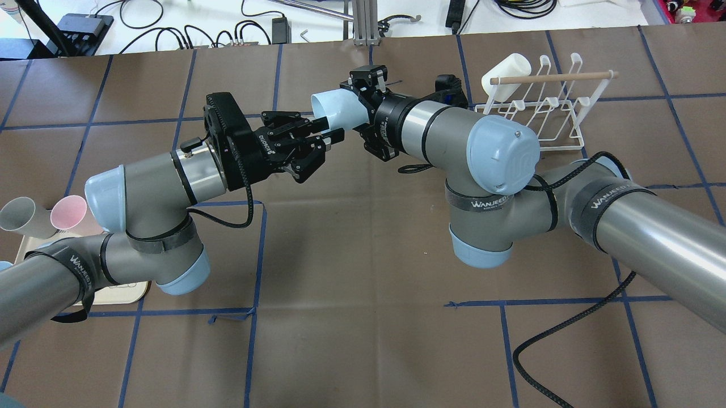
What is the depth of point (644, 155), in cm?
89.3
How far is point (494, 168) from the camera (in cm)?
39.2
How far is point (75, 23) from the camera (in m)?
1.249
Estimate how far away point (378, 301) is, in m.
0.790
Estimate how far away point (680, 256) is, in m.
0.334
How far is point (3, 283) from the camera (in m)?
0.411
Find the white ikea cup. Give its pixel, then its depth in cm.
(513, 64), 81.7 cm
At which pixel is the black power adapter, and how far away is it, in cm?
(281, 30), 120.2 cm
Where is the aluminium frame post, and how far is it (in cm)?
(365, 12), 97.1 cm
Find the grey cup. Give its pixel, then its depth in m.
(20, 215), 0.859 m
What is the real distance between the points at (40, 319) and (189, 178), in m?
0.219
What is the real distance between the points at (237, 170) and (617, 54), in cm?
101.1
